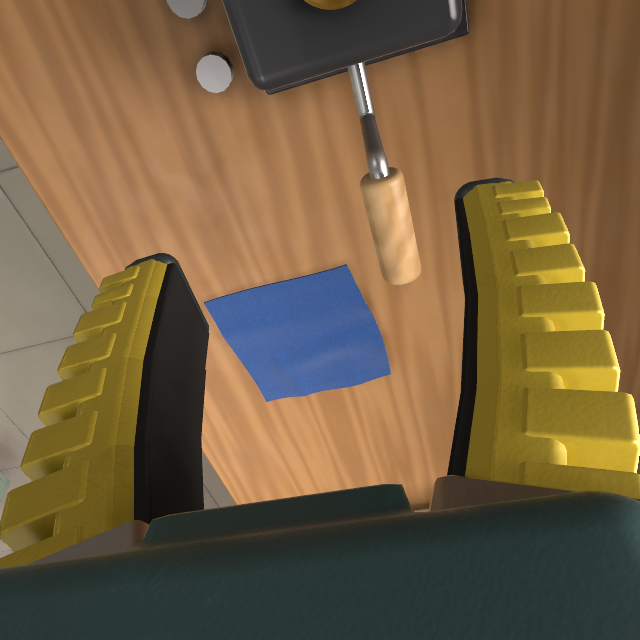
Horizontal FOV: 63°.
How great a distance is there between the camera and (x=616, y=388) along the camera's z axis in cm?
7.3

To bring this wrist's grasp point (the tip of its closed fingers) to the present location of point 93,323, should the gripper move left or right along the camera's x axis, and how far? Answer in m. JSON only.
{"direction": "left", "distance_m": 0.051}

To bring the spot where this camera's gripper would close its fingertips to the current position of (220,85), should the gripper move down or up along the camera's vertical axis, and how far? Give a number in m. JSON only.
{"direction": "up", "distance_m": 0.126}

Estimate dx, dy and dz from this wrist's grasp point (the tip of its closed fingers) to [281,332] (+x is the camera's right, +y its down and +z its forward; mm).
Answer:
(-32, 23, 289)

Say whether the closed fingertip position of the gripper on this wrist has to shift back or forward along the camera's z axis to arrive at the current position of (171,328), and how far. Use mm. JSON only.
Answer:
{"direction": "back", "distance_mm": 20}

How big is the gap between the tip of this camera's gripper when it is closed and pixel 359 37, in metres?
0.117

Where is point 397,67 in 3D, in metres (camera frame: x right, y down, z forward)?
(0.046, -0.151, 0.310)

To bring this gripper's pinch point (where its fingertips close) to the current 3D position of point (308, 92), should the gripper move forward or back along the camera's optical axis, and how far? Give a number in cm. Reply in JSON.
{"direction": "forward", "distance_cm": 17.9}

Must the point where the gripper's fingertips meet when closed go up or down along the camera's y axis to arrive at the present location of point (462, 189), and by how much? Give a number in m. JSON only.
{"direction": "up", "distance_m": 0.019}

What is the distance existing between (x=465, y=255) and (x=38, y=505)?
87mm

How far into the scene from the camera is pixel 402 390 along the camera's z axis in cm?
47.0

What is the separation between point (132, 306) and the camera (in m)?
0.120

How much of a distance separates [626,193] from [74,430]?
0.382m

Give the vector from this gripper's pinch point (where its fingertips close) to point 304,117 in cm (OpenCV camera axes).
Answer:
(-1.0, -11.5, 18.8)

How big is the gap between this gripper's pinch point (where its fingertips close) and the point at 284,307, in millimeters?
276

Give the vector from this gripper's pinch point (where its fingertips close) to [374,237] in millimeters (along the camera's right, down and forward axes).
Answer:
(23, -23, 83)

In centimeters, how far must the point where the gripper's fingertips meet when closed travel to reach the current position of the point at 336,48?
11.5

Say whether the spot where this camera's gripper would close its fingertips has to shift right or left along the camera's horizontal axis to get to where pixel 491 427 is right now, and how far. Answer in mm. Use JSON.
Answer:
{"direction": "right", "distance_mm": 22}

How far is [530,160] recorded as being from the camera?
13.47 inches

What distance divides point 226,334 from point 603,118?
309 mm
